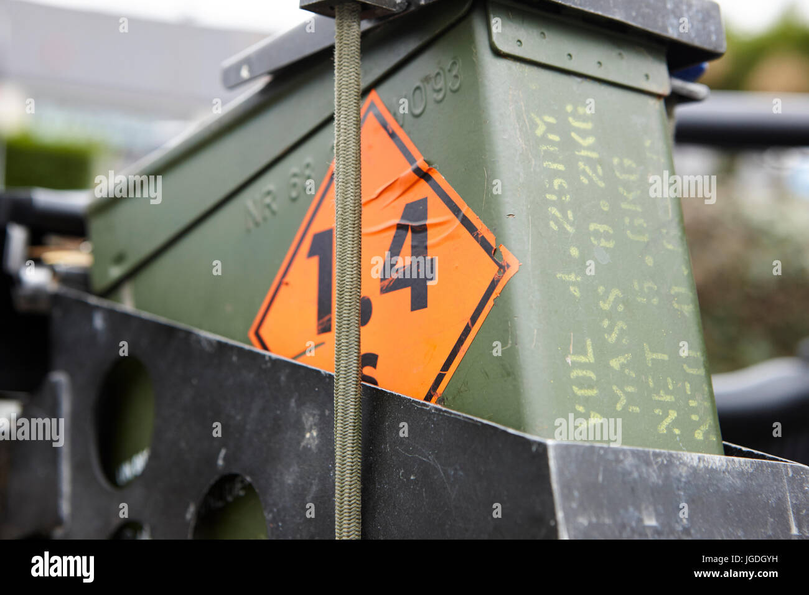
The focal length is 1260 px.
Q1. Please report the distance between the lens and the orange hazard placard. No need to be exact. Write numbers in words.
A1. Forty-three centimetres

